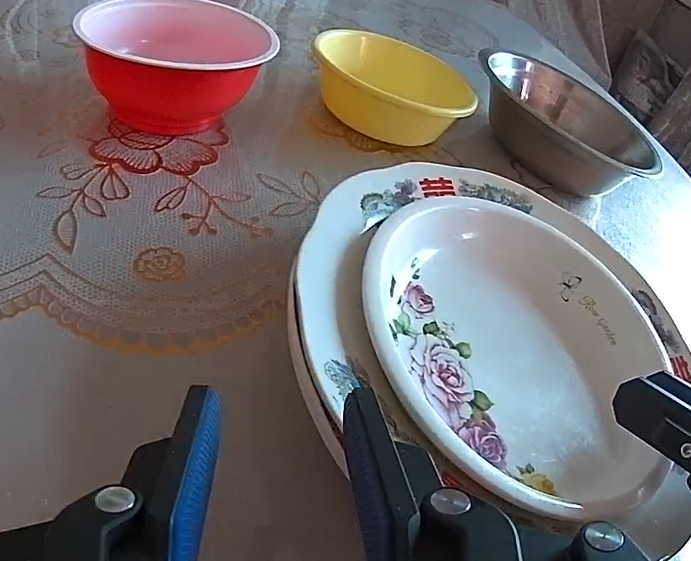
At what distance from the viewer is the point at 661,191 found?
47.6 cm

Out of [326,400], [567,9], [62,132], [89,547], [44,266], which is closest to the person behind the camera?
[89,547]

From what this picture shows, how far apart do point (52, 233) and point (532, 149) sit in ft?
1.036

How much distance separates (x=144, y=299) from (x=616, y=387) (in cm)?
21.1

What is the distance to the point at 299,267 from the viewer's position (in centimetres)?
16.8

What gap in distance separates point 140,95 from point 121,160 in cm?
3.5

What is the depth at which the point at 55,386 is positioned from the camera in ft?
0.504

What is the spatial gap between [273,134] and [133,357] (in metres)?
0.173

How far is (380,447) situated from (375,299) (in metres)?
0.078

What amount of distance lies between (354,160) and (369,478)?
0.242 metres

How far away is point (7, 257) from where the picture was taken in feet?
0.589

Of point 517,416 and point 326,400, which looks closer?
point 326,400

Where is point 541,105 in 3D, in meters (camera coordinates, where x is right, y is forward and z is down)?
(0.175, 0.414, -0.150)

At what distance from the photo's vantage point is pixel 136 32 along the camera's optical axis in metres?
0.275

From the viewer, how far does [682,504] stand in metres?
0.152

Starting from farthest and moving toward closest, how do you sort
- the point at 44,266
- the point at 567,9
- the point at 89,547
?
the point at 567,9
the point at 44,266
the point at 89,547

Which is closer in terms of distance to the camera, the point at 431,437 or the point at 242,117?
the point at 431,437

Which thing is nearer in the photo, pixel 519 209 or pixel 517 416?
pixel 517 416

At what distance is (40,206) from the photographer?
203 millimetres

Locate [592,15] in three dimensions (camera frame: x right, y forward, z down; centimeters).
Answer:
(104.9, 175.5, -105.6)

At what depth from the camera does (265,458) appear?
0.542ft

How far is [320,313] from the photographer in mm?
161

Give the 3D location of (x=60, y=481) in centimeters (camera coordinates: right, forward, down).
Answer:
(-8.6, 13.4, 6.3)
